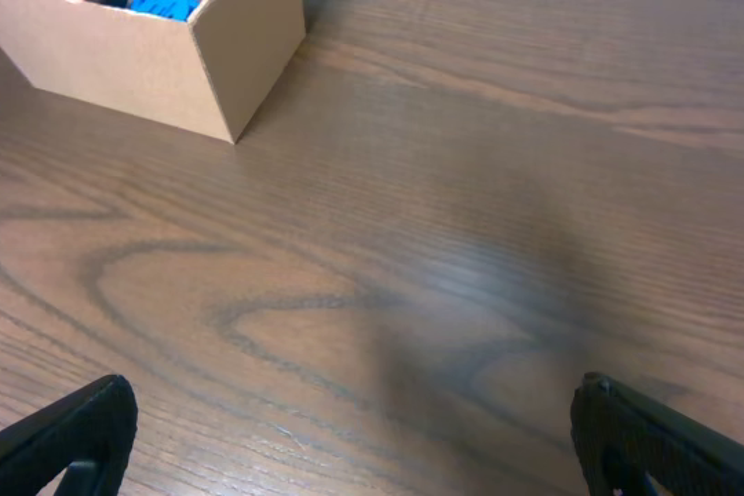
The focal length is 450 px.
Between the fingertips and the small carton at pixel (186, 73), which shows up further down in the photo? the fingertips
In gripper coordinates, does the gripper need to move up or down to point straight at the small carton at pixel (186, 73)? up
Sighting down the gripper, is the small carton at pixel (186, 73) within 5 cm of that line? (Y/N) N
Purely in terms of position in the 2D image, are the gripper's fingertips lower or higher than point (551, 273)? lower
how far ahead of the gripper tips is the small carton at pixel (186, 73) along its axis 228 mm
